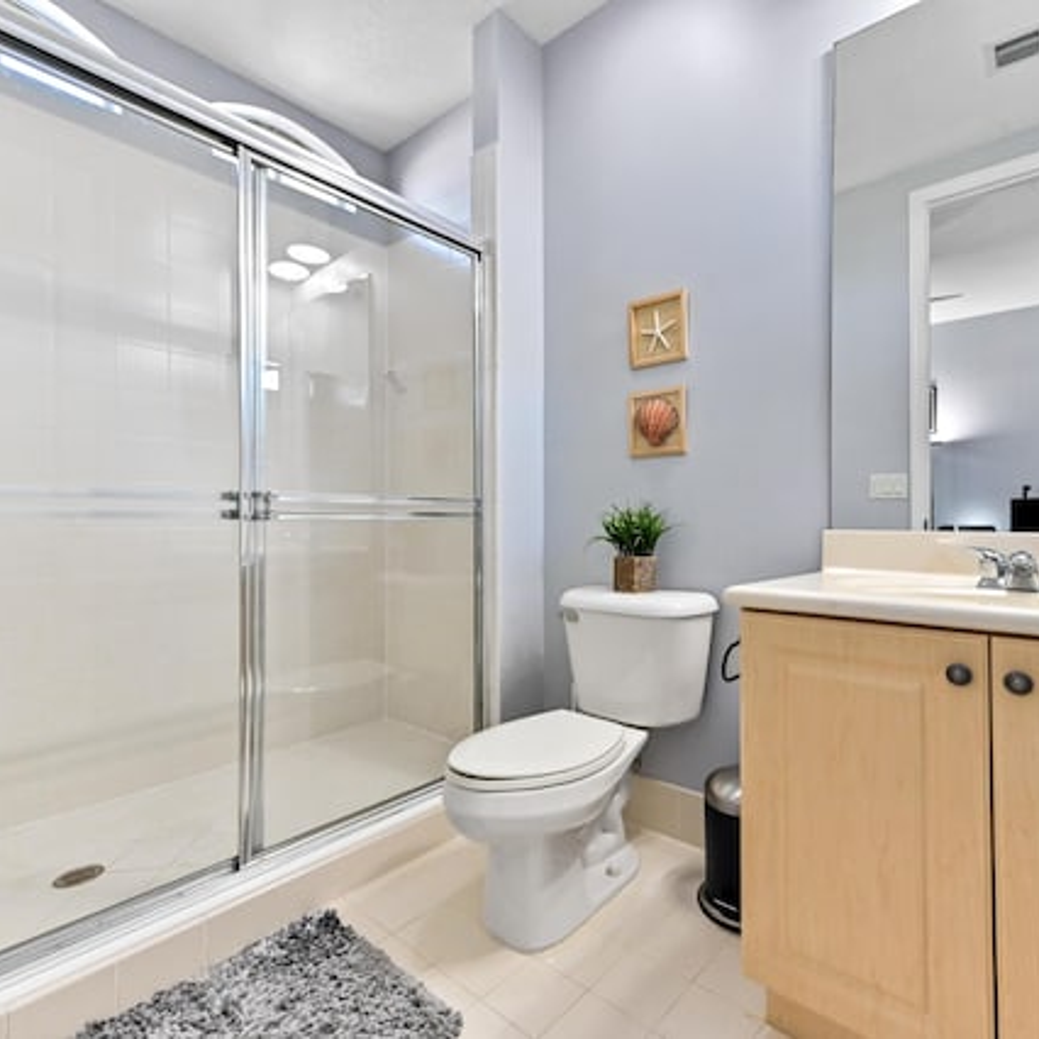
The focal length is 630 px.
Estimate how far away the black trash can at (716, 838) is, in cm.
147.3
